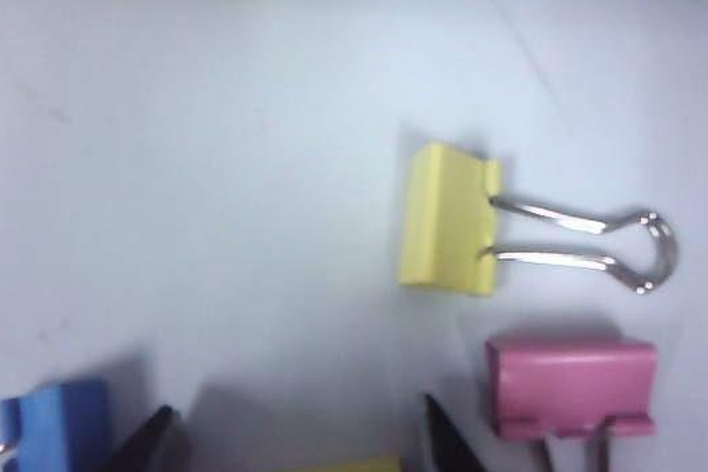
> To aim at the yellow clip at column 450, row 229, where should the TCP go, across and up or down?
2.4 cm right, then 2.4 cm up.
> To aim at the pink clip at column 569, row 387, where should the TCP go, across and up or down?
4.1 cm right, then 0.7 cm up.
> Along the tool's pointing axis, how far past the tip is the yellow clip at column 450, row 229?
Around 1.8 cm.
